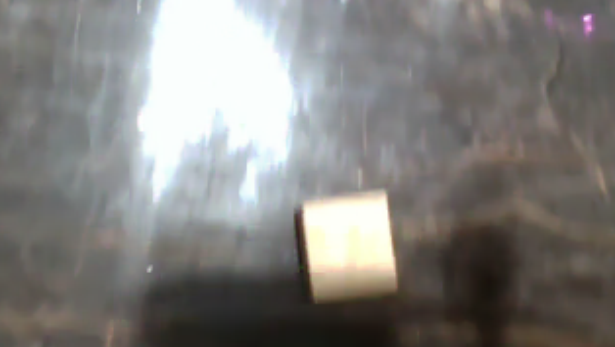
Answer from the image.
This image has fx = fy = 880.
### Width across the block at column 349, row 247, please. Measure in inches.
I'd estimate 1.3 in.

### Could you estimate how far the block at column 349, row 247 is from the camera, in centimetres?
That's 31.4 cm.

